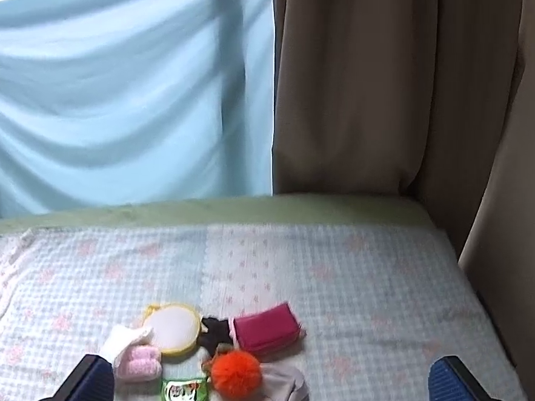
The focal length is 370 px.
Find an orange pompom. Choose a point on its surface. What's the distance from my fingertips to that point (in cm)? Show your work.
Where the fingertips would meet: at (271, 355), depth ≈ 12.9 cm
Orange pompom: at (237, 374), depth ≈ 50.2 cm
Ahead = object depth − fingertip depth = 50.2 − 12.9 = 37.3 cm
Right of the fingertips ≈ -4.5 cm
Down from the fingertips ≈ 13.4 cm
Distance = √(ahead² + right² + down²) = √(37.3² + (-4.5)² + 13.4²) = 39.9 cm
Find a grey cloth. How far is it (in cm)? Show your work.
Pixel: (284, 390)
Opposite edges: (260, 390), (308, 390)
Size in pixels = 308 − 260 = 48 px
Physical size ≈ 7.1 cm
Depth = focal length × physical size / size in pixels = 370 × 7.1 / 48 = 54.7 cm
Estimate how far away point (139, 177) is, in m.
1.07
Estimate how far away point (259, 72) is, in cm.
90.8
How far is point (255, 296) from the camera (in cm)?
67.1
